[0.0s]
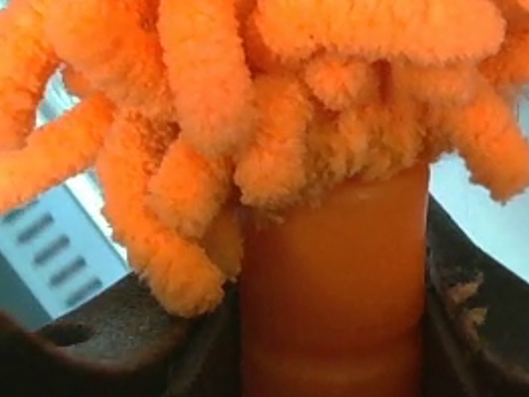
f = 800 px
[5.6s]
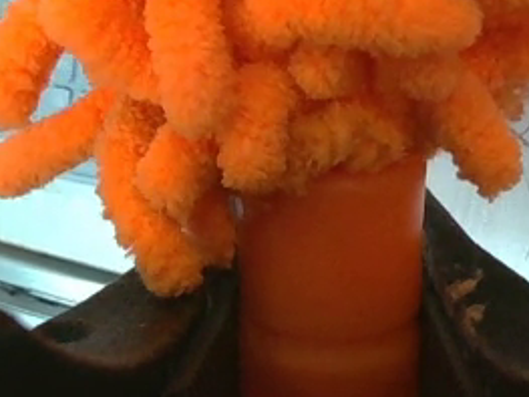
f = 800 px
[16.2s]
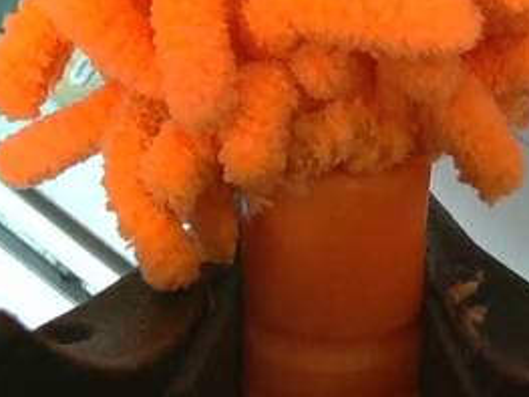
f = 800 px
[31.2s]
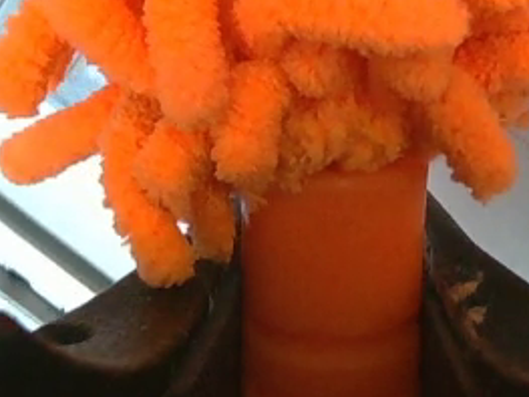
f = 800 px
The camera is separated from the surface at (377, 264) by 9.7 cm.
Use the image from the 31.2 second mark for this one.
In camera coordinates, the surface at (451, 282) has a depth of 9.7 cm.
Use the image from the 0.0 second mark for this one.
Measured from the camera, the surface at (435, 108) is 8.6 cm away.
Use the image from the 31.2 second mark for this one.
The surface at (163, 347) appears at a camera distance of 7.5 cm.
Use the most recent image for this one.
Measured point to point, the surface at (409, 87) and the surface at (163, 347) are 3.5 cm apart.
